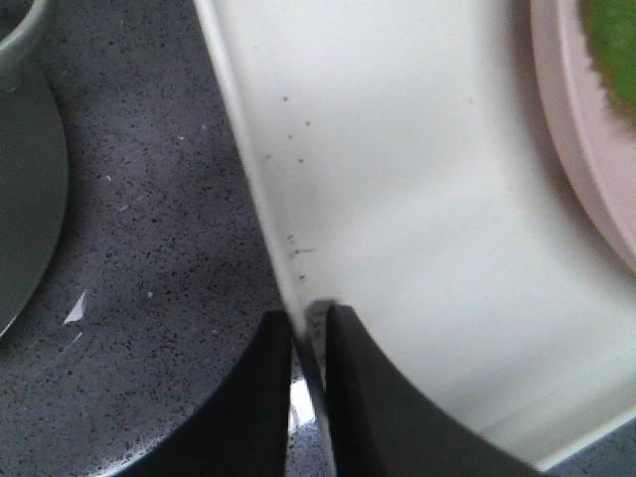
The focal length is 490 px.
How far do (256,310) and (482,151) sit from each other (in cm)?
18.3

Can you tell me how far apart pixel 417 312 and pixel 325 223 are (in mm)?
37

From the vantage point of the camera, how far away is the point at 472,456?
0.205ft

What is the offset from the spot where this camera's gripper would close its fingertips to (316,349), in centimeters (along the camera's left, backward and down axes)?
(-0.2, -0.9, 0.5)

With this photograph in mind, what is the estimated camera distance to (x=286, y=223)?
5.07 inches

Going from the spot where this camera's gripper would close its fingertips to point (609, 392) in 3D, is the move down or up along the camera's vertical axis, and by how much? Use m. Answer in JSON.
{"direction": "down", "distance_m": 0.024}

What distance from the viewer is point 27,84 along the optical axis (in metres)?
0.287

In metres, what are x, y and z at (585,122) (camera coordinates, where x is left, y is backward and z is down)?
(-0.079, -0.139, -0.027)

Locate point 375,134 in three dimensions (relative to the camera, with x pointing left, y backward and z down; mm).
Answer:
(-18, -132, -22)

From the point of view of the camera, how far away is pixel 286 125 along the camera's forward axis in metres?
0.127

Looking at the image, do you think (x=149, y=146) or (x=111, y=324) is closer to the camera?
(x=111, y=324)

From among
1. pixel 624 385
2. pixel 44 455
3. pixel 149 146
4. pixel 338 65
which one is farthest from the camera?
pixel 149 146

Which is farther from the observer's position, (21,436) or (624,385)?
(21,436)

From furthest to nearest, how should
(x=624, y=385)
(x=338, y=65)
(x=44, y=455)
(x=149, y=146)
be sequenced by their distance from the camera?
(x=149, y=146) → (x=44, y=455) → (x=624, y=385) → (x=338, y=65)

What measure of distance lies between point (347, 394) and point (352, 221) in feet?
0.170

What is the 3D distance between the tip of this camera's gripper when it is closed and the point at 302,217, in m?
0.031

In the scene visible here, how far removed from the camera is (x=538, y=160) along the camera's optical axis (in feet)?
0.479

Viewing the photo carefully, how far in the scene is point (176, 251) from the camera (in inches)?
11.35

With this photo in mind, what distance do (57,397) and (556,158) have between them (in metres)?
0.264

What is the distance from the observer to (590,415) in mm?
149

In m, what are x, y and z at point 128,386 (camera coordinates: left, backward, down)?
(0.098, -0.270, 0.093)

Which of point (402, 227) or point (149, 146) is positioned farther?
point (149, 146)

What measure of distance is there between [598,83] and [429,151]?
5.5 cm

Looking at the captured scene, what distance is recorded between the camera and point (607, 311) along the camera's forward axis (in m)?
0.152

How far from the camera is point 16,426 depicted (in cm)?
25.8

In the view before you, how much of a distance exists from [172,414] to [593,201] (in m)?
0.233

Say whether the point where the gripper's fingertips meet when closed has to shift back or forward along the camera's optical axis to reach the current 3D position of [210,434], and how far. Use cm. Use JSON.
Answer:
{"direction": "back", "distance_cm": 5.4}
